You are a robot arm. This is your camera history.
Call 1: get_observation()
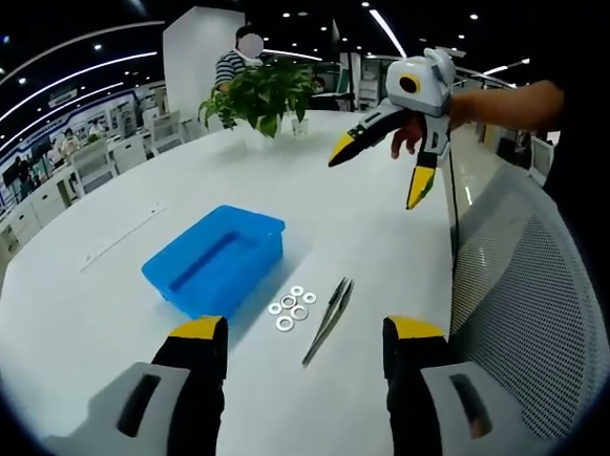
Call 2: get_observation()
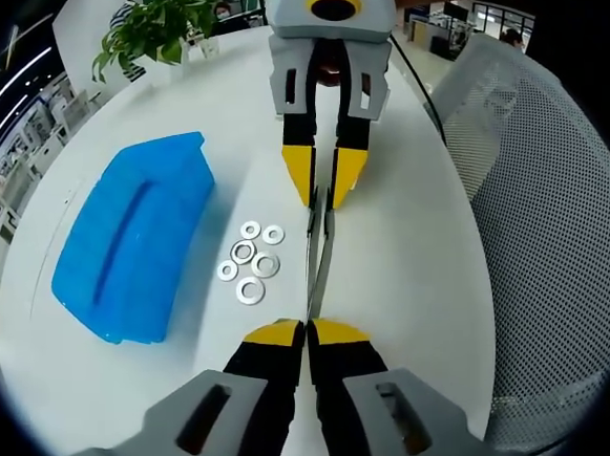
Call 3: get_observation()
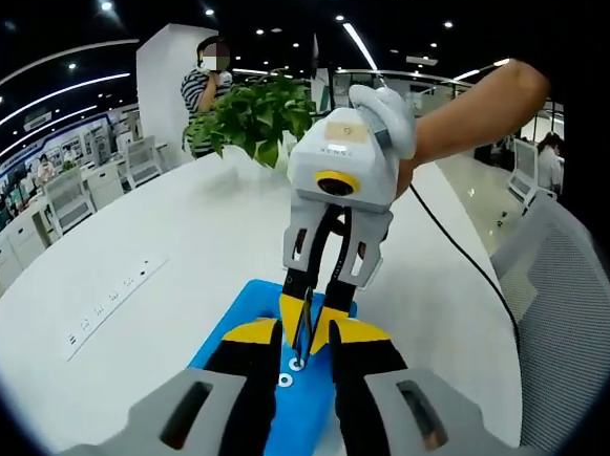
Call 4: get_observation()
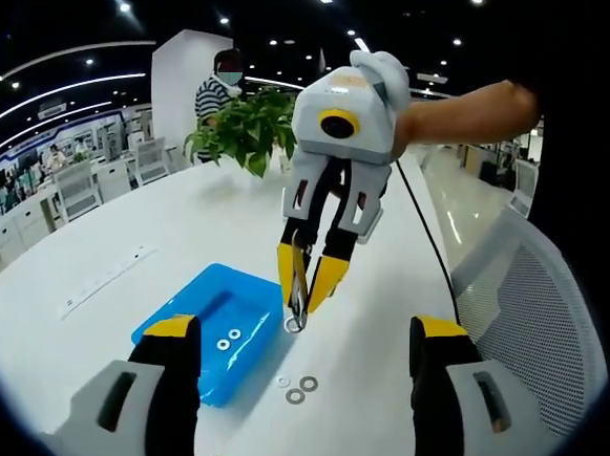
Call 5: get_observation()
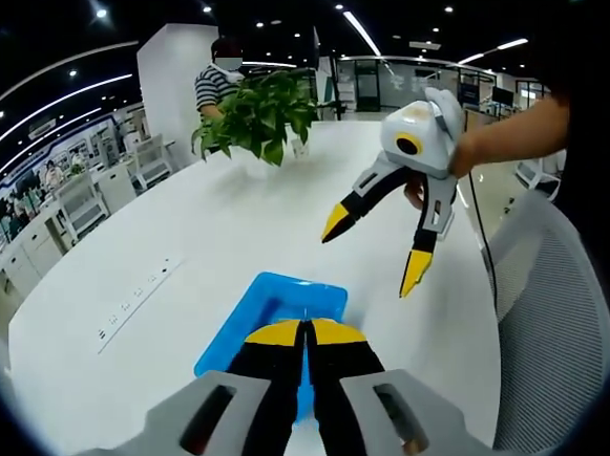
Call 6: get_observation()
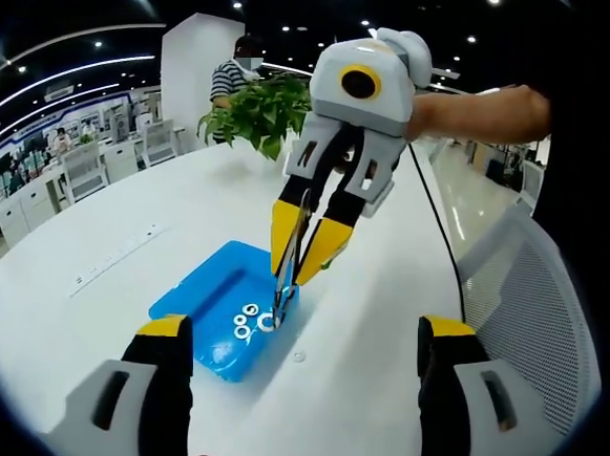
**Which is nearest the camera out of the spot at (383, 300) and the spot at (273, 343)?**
the spot at (273, 343)

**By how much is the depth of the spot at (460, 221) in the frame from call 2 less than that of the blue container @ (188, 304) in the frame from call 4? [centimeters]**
9.6 cm

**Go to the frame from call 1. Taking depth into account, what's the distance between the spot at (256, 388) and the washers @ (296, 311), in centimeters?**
10.1 cm

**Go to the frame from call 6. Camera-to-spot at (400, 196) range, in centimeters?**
60.2 cm

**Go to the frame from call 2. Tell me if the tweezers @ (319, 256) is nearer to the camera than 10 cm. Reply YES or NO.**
NO

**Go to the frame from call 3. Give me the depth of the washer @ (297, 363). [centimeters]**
19.4 cm

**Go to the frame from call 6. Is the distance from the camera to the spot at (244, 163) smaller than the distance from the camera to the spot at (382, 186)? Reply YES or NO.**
NO

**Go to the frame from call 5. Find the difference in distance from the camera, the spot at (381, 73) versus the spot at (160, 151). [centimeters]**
249.3 cm

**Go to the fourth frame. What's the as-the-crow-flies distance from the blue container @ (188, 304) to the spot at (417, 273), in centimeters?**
36.1 cm

